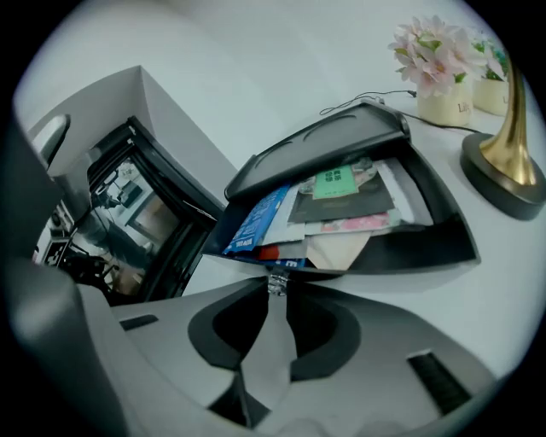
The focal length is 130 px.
Does the green-printed packet at x=341, y=184 measure wider than 2 cm across? (yes/no)
Answer: yes
Please determine how far apart the overhanging black box at x=324, y=141 and the blue packet at x=255, y=217 are. Use centimeters.
Answer: Estimated: 11.9 cm.
Looking at this photo, is the pink-edged packet at x=359, y=224 or the green-printed packet at x=341, y=184 farther from where the picture was taken?
Answer: The farther one is the green-printed packet.
how far the pink-edged packet at x=359, y=224 from the green-printed packet at x=341, y=184
Use centimeters.
Answer: ~4.0 cm
what is distance of the overhanging black box to the camera
Use centimeters.
Answer: It's about 13.1 cm away.
